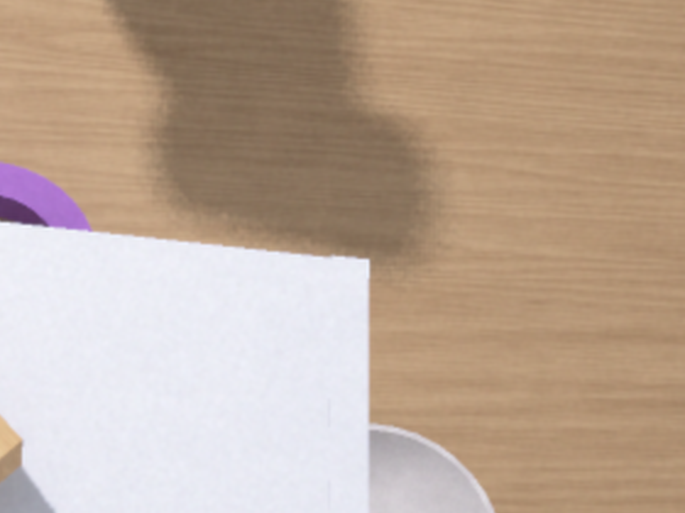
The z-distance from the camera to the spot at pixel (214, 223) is 0.719m.
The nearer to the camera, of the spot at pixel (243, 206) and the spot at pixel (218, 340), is the spot at pixel (218, 340).
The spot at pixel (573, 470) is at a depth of 0.707m.
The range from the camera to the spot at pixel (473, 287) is 0.740m.
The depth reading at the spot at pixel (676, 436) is 0.729m.
